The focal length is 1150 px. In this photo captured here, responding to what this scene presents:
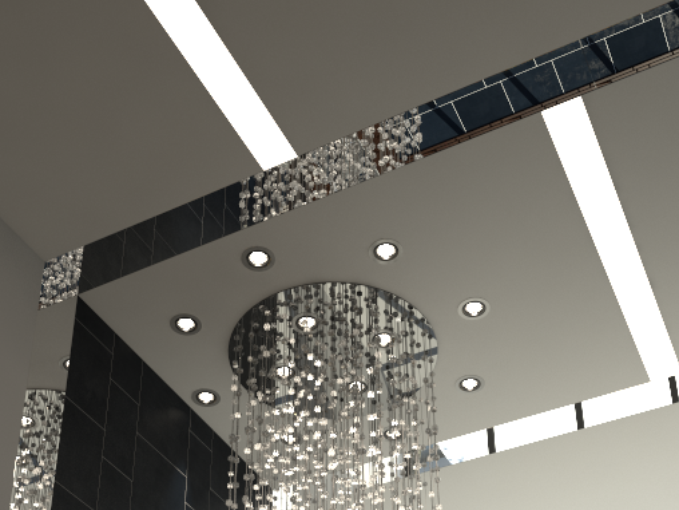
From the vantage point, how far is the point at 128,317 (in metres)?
7.09

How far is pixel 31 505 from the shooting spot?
19.0ft

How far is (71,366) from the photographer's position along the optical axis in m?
6.61

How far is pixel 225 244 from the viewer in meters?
6.68

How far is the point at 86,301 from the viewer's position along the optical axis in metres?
6.99

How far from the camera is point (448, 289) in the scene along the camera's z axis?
6.95 meters

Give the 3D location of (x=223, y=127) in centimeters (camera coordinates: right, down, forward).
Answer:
(-57, -59, 612)

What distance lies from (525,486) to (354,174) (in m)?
3.21

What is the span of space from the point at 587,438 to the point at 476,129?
2.81m

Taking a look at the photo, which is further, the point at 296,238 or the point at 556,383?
the point at 556,383

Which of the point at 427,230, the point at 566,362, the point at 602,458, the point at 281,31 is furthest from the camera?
the point at 602,458

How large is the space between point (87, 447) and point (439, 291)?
7.28 feet

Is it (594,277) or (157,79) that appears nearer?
(157,79)

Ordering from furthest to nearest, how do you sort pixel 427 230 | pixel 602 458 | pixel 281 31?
pixel 602 458 → pixel 427 230 → pixel 281 31

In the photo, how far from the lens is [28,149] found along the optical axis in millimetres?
6196

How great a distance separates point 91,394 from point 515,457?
3.13 meters

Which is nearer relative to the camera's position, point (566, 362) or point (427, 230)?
point (427, 230)

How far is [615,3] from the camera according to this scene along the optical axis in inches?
223

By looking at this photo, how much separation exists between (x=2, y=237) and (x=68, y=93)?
97 cm

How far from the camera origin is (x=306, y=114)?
19.9ft

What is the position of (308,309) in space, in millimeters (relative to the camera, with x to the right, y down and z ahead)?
(-186, 318, 7049)

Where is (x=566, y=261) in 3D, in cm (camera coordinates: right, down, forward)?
(128, 5, 680)

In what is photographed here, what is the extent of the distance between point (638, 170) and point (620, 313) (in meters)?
1.09
